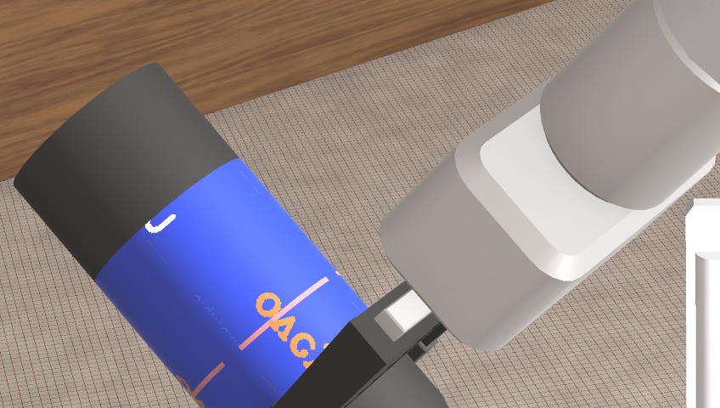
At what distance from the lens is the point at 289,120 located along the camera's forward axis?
4.286 metres

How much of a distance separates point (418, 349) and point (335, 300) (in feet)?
0.133

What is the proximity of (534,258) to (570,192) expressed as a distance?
0.027m

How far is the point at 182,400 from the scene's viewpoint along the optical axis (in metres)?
3.455

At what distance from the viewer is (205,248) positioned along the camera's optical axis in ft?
2.814

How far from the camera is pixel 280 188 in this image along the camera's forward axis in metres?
4.047

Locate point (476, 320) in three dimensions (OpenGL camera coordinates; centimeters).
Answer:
(3.2, -3.2, -77.0)

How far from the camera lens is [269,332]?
85.5 centimetres

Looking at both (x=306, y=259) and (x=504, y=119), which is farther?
(x=306, y=259)

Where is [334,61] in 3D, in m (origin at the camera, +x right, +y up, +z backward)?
(-0.040, 0.224, -4.456)

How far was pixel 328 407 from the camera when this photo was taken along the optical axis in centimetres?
80.7

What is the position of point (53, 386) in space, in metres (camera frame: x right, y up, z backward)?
(-0.380, -0.226, -3.508)

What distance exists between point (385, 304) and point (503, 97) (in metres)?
3.556

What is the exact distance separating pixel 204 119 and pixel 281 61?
138.14 inches

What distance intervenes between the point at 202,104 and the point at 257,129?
11.1cm

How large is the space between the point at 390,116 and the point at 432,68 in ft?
0.686

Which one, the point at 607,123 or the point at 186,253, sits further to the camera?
the point at 186,253

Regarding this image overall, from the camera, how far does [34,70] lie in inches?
161.50

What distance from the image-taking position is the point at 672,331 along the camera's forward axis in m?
3.560

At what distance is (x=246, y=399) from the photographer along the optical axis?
85.8 centimetres
